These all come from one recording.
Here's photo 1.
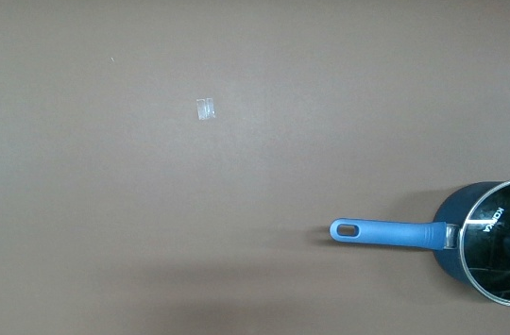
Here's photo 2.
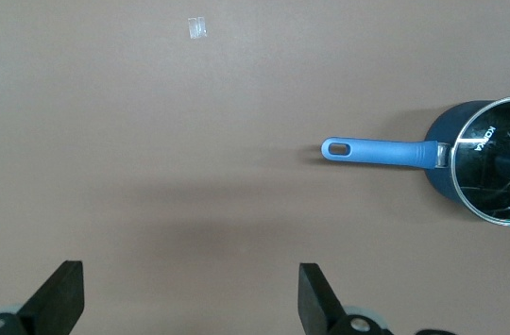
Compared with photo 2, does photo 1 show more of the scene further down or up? up
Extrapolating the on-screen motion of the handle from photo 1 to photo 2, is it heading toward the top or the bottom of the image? the top
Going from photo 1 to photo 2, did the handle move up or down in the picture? up
